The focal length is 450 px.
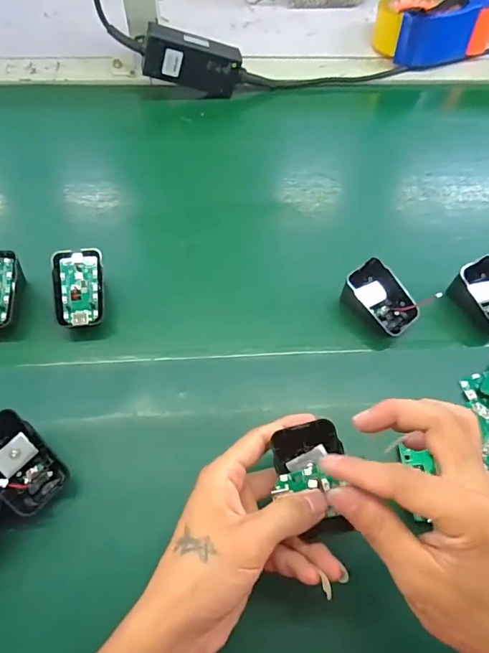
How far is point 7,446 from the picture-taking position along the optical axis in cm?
32.5

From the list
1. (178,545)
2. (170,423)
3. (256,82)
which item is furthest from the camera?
(256,82)

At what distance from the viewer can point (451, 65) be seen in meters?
0.644

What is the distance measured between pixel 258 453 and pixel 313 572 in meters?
0.075

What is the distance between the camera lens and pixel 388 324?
1.369ft

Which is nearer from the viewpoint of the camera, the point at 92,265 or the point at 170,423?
the point at 170,423

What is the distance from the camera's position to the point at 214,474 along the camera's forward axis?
0.922 feet

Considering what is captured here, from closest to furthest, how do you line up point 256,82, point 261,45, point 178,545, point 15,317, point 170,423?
point 178,545 → point 170,423 → point 15,317 → point 256,82 → point 261,45

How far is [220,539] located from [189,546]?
1.9 cm

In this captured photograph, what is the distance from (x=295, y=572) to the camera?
10.50 inches

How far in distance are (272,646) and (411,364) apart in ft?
0.808

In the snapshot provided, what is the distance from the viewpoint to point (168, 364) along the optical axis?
39.0 cm

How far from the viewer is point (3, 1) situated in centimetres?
69.8

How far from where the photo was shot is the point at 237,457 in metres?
0.289

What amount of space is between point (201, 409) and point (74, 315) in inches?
5.50

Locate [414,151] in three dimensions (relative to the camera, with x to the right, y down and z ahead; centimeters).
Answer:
(27.0, -27.7, 71.3)

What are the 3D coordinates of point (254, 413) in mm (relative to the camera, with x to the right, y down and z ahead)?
(8, 71, 366)

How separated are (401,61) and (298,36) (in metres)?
0.157

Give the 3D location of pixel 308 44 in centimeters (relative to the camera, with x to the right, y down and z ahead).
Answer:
(9.4, -41.3, 66.0)

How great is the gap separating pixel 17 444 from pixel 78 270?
156 millimetres

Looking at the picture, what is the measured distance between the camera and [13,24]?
0.663 m

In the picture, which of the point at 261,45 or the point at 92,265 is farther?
the point at 261,45

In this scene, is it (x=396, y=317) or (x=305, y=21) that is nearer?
(x=396, y=317)
